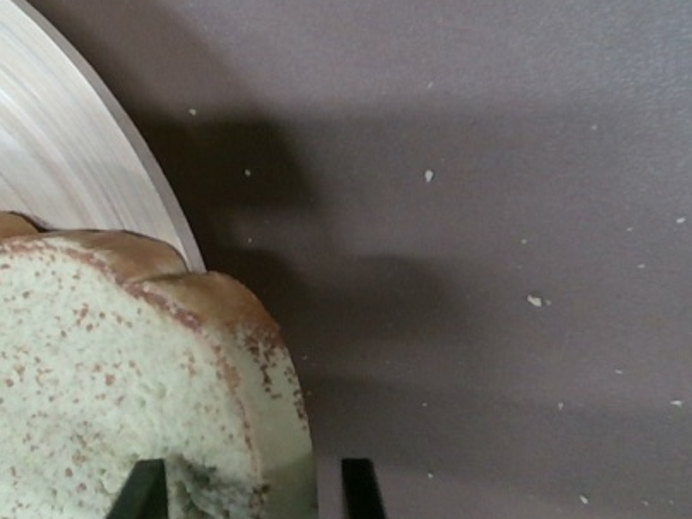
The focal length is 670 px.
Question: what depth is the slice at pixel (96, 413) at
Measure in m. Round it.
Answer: 0.16 metres

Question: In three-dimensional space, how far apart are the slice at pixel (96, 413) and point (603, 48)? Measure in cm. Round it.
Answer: 16 centimetres

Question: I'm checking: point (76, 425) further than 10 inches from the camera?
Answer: no

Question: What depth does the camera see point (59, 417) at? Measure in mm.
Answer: 171 millimetres

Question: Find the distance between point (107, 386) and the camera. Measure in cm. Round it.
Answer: 16 centimetres

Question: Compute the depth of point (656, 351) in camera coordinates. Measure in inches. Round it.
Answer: 7 inches

